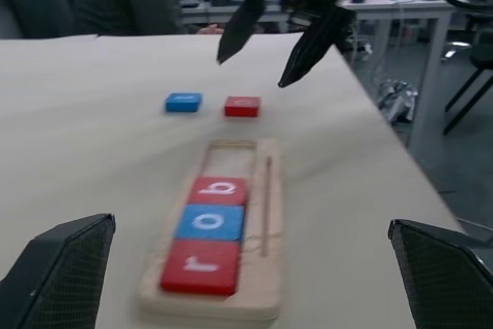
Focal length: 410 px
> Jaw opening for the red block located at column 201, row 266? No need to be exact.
Approximately 3 cm.
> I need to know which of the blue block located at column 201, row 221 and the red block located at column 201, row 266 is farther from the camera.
The blue block.
